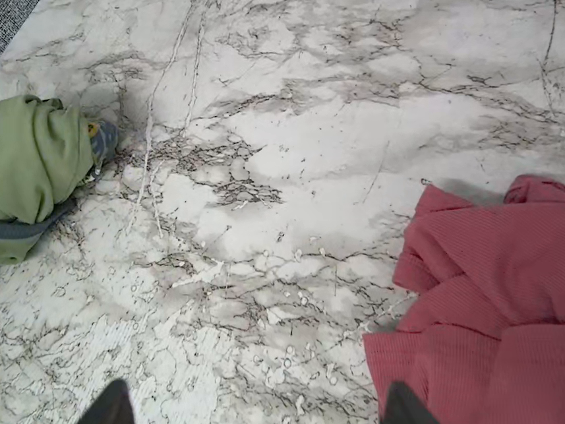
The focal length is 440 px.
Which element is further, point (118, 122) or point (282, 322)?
point (118, 122)

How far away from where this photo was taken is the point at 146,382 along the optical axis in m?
0.346

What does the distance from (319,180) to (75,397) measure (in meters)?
0.252

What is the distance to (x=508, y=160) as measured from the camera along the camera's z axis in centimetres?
31.5

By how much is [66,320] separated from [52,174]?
12.2 cm

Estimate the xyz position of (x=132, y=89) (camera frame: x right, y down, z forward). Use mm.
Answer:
(-175, -134, 492)

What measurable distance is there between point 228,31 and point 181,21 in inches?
3.08

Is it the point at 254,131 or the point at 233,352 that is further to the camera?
the point at 254,131

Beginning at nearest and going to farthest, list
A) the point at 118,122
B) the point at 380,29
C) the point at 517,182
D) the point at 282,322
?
1. the point at 517,182
2. the point at 282,322
3. the point at 380,29
4. the point at 118,122

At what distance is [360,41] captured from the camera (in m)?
0.402

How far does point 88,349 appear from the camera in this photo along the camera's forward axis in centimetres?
37.7

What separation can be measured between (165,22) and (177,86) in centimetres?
11.3

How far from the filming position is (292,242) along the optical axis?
1.143ft

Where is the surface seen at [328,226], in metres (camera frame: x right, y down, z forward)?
(0.034, 0.008, 0.343)

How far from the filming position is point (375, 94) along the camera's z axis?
0.373 m

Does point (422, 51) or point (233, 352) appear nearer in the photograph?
point (233, 352)

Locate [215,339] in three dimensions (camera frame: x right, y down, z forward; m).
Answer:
(-0.052, 0.086, 0.340)

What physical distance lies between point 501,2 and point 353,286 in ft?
0.840

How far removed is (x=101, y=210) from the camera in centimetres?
43.3

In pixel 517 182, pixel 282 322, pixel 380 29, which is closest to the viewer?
pixel 517 182

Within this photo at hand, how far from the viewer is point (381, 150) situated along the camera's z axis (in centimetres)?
35.2

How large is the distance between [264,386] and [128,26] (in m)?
0.449

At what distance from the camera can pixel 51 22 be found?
62.2cm
